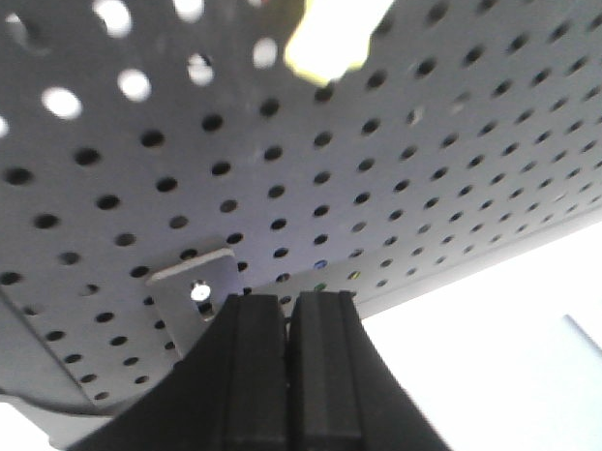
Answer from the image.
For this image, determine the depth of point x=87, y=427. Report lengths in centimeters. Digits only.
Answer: 20.4
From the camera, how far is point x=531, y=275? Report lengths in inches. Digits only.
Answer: 10.6
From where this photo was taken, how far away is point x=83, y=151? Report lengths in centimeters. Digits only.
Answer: 12.3
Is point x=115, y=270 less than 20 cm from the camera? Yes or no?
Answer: Yes
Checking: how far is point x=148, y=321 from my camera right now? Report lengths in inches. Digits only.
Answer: 6.9
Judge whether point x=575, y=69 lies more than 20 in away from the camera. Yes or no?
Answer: No
